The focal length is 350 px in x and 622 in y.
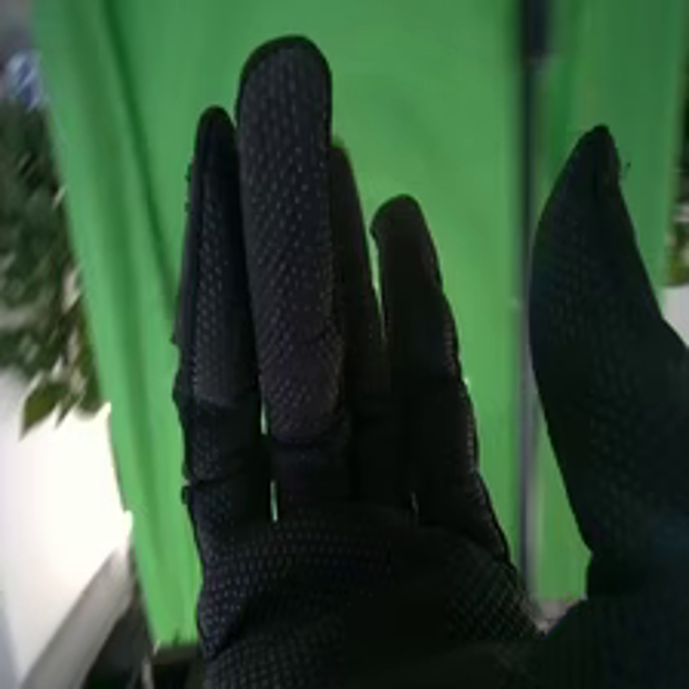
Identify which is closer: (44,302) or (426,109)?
(426,109)

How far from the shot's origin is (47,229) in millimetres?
2292

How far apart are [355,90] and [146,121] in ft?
2.240

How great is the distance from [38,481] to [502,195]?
326.2 centimetres

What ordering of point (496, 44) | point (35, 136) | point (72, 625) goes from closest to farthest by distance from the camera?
1. point (496, 44)
2. point (35, 136)
3. point (72, 625)

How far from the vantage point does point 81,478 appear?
2.907 meters

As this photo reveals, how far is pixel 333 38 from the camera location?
3.450 feet

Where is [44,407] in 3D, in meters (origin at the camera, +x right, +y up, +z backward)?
(-2.125, -0.257, -2.411)

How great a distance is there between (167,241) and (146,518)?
0.598 metres

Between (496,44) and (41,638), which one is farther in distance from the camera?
(41,638)

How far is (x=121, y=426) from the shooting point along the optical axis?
48.36 inches

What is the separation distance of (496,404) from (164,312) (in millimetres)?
1137

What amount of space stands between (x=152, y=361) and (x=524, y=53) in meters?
1.257

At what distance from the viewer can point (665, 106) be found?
0.984 meters

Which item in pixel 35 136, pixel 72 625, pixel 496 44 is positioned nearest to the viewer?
pixel 496 44

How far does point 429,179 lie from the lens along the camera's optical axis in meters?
1.083

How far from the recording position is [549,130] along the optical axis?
1066 millimetres

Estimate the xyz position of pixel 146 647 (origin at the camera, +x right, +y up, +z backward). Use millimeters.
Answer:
(-1673, -1423, -2853)

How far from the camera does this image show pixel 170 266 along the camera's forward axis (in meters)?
1.173

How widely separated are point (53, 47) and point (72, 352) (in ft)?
6.309

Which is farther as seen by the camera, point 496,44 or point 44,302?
point 44,302

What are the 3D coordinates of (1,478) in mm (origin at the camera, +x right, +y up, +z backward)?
(-2344, -517, -2339)

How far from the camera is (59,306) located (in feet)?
7.958
